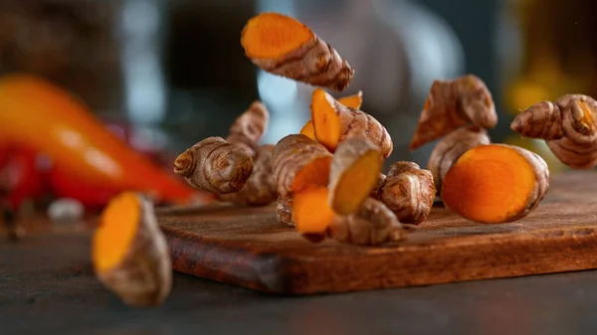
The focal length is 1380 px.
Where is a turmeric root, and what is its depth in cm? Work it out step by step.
Location: (132, 251)
Edges: (118, 195), (145, 305)
Size in pixels = sqrt((145 - 118)^2 + (305 - 195)^2) = 113 px
Actual size: about 3.0 cm
Distance from the camera = focal length * actual size / size in pixels = 1380 * 3.0 / 113 = 36.6 cm
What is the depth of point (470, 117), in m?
0.527
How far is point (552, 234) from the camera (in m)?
0.428
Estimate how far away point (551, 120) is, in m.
0.471
